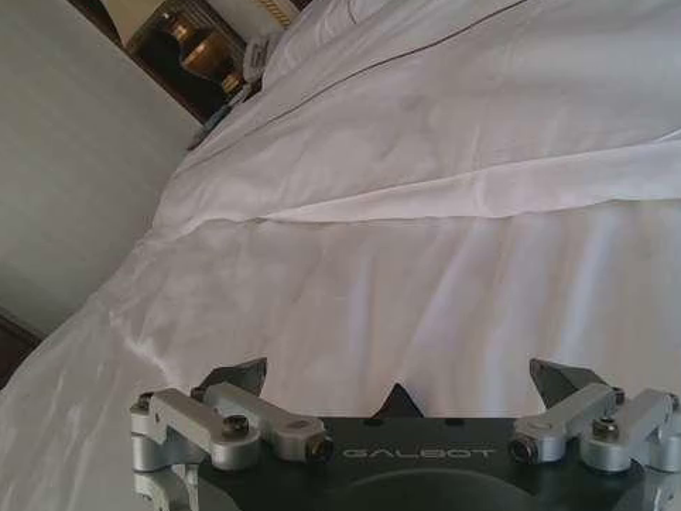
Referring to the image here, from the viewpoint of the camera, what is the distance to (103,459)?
1.938 ft

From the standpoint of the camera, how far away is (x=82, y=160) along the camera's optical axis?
3.23 metres

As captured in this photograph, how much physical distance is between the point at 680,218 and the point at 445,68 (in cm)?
28.3

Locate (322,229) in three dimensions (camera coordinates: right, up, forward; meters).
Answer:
(-0.018, 0.029, 0.614)

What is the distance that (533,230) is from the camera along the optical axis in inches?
13.18

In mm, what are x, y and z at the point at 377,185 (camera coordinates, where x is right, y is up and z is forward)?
(34, 62, 490)

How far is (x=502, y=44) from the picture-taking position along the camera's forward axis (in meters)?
0.41

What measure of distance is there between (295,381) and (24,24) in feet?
11.27

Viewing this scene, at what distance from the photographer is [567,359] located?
26.2 cm

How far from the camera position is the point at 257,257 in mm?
656

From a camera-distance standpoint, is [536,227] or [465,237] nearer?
[536,227]

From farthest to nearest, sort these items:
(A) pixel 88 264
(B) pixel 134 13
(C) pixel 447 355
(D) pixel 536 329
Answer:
(A) pixel 88 264
(B) pixel 134 13
(C) pixel 447 355
(D) pixel 536 329

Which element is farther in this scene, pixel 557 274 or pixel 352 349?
pixel 352 349

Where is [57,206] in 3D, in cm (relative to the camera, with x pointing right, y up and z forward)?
(-157.5, 27.4, 317.0)

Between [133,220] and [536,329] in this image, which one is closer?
[536,329]

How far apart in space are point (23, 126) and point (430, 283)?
3.32 m

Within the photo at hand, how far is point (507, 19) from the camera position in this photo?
44.0 cm

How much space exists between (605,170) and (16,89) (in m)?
3.47

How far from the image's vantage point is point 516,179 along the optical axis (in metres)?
0.34

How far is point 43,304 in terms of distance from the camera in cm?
314.7

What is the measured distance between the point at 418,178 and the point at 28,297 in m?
3.21

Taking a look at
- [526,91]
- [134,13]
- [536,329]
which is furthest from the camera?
[134,13]
